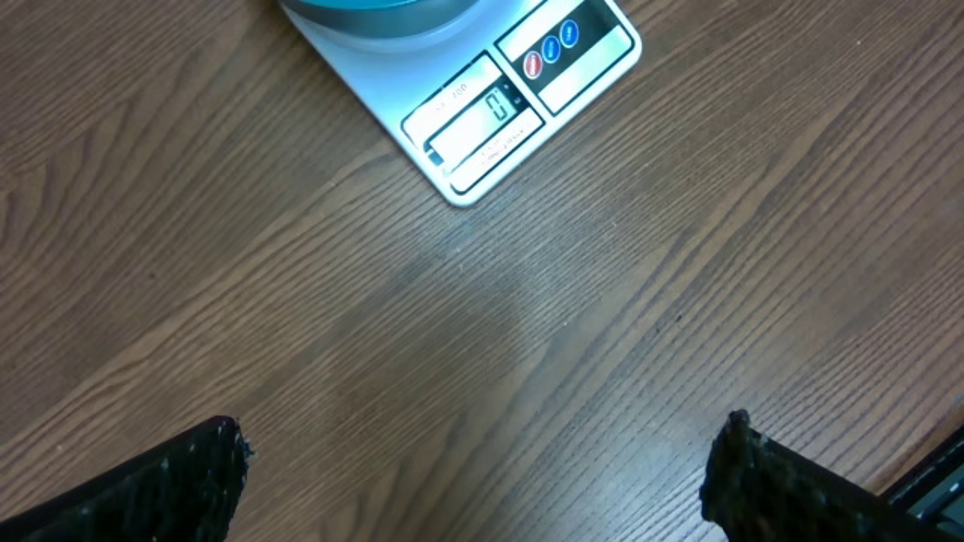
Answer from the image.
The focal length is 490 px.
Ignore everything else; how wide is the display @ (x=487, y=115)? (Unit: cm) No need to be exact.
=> 2 cm
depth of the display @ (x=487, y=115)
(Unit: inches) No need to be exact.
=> 11 in
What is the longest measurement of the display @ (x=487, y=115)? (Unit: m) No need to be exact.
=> 0.05 m
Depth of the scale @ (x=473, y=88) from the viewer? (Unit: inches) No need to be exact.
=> 11 in
